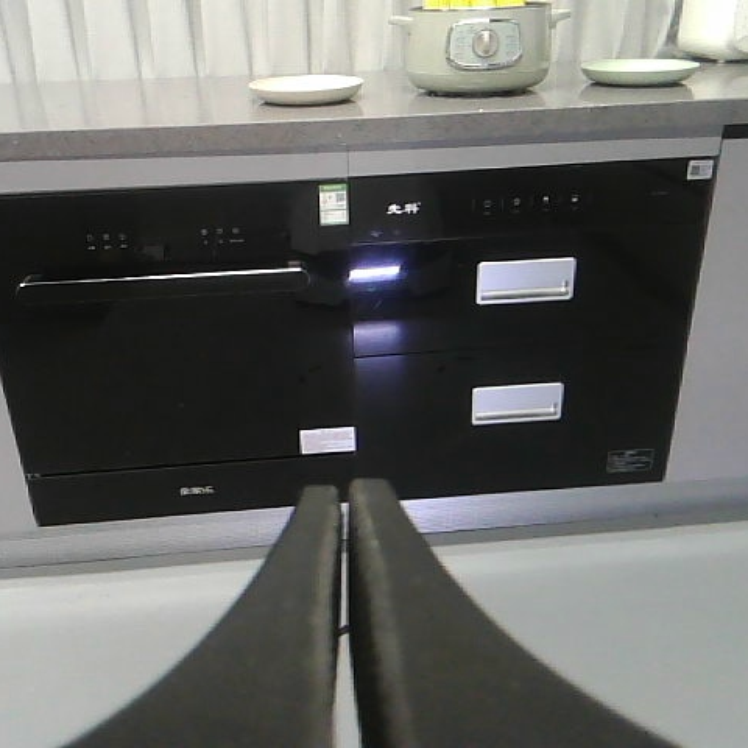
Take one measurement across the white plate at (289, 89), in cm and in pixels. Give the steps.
True size: about 17.3 cm
Edge pixels: (251, 89), (357, 89)
Apparent size = 357 - 251 = 106 px
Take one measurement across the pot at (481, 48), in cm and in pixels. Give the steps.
True size: about 23.5 cm
Edge pixels: (406, 53), (550, 45)
Apparent size = sqrt((550 - 406)^2 + (53 - 45)^2) = 144 px
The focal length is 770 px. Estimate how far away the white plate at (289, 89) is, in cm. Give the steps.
Distance from the camera = focal length * true size / apparent size = 770 * 17.3 / 106 = 125.7 cm
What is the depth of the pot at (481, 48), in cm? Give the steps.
Distance from the camera = focal length * true size / apparent size = 770 * 23.5 / 144 = 125.7 cm
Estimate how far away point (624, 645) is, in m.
1.25
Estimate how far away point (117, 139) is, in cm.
112.0
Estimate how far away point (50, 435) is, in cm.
131.6
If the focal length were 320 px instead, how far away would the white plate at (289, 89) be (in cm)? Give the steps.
Distance from the camera = focal length * true size / apparent size = 320 * 17.3 / 106 = 52.2 cm
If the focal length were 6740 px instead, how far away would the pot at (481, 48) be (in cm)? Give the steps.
Distance from the camera = focal length * true size / apparent size = 6740 * 23.5 / 144 = 1099.9 cm
